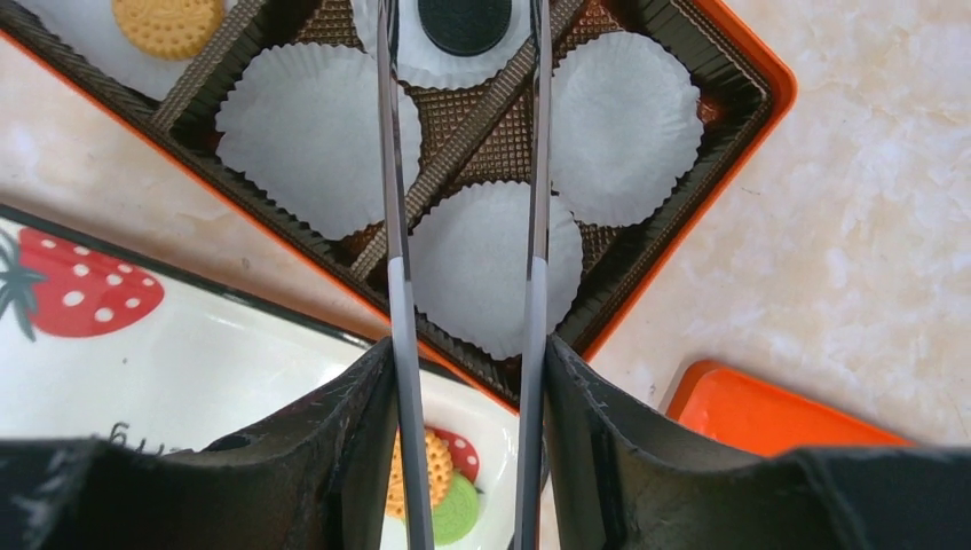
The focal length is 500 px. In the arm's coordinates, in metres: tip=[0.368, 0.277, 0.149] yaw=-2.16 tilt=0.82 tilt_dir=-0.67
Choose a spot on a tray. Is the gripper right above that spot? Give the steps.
Tray: at (476, 125)
Going straight down, the gripper lands at: (456, 306)
Error right in the image ≈ 0.006 m
Error up in the image ≈ 0.085 m
Image right, in the arm's axes = (cos(yaw), sin(yaw)) = (cos(-2.16), sin(-2.16)) = (-0.556, -0.831)
Image up, in the arm's axes = (-sin(yaw), cos(yaw)) = (0.831, -0.556)
Move = error right × image right + error up × image up = 0.006 × (-0.556, -0.831) + 0.085 × (0.831, -0.556) = (0.067, -0.052) m
Goal = tip + move = (0.368, 0.277) + (0.067, -0.052) = (0.435, 0.225) m
Length of the move = √(0.067² + (-0.052)²) = 0.085 m
Lined up (within 0.02 m)? 0.085 ≥ 0.02, so no
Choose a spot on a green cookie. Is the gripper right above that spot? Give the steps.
Green cookie: at (456, 512)
Going straight down, the gripper lands at: (456, 306)
Error right in the image ≈ 0.001 m
Error up in the image ≈ -0.118 m
Image right, in the arm's axes = (cos(yaw), sin(yaw)) = (cos(-2.16), sin(-2.16)) = (-0.556, -0.831)
Image up, in the arm's axes = (-sin(yaw), cos(yaw)) = (0.831, -0.556)
Move = error right × image right + error up × image up = 0.001 × (-0.556, -0.831) + (-0.118) × (0.831, -0.556) = (-0.099, 0.065) m
Goal = tip + move = (0.368, 0.277) + (-0.099, 0.065) = (0.269, 0.342) m
Length of the move = √((-0.099)² + 0.065²) = 0.118 m
Lined up (within 0.02 m)? 0.118 ≥ 0.02, so no
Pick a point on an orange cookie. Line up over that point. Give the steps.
Orange cookie: at (170, 28)
Going straight down, the gripper lands at: (456, 306)
Error right in the image ≈ -0.137 m
Error up in the image ≈ 0.132 m
Image right, in the arm's axes = (cos(yaw), sin(yaw)) = (cos(-2.16), sin(-2.16)) = (-0.556, -0.831)
Image up, in the arm's axes = (-sin(yaw), cos(yaw)) = (0.831, -0.556)
Move = error right × image right + error up × image up = -0.137 × (-0.556, -0.831) + 0.132 × (0.831, -0.556) = (0.186, 0.040) m
Goal = tip + move = (0.368, 0.277) + (0.186, 0.040) = (0.554, 0.317) m
Length of the move = √(0.186² + 0.040²) = 0.190 m
Lined up already (within 0.02 m)? 0.190 ≥ 0.02, so no
